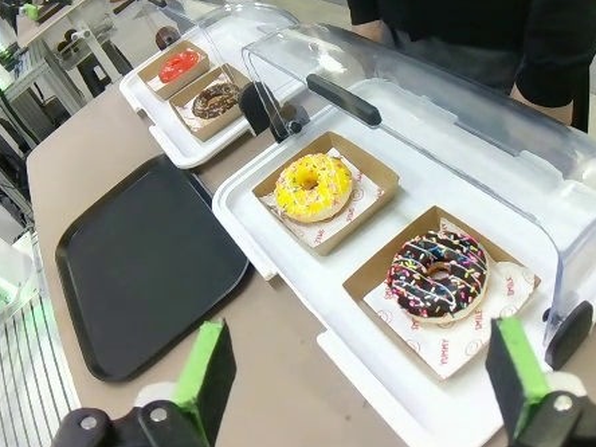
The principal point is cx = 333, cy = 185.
Provide the 3D position vector of the yellow donut in the camera's frame, axes x right, y down, z forward, in centimeters.
(-2.0, 0.2, 56.3)
